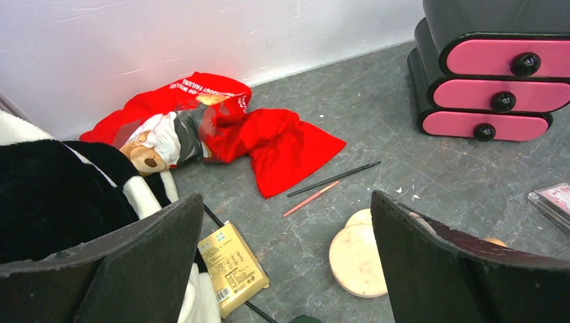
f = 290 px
pixel [83, 166] camera distance (centimetres): 22
pixel [435, 218] → pixel [509, 68] length (centimetres): 22
pixel [72, 81] depth (centimetres): 52
camera depth of pixel [85, 48] (centimetres): 49
pixel [435, 218] depth estimate (centimetres): 41
